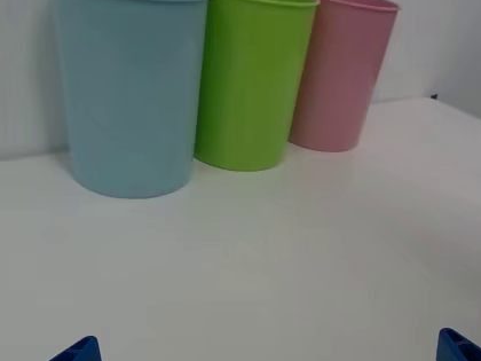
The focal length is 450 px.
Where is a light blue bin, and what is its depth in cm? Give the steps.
Pixel: (131, 64)
Edge pixels: (62, 77), (198, 91)
Apparent size = √((198 - 62)² + (91 - 77)²) = 137 px
Real size ≈ 14.4 cm
Distance from the camera = focal length · real size / apparent size = 450 · 14.4 / 137 = 47.3 cm
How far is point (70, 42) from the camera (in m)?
0.443
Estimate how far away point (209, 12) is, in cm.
52.7
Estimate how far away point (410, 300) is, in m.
0.458
